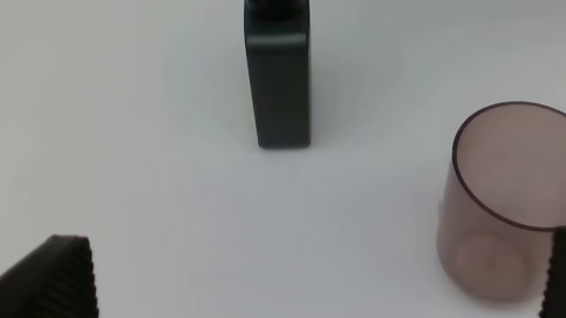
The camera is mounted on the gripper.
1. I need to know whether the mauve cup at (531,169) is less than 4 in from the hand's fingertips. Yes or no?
no
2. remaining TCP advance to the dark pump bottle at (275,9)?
23.5 cm in the pointing direction.
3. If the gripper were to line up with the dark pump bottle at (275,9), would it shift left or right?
I'd say left.
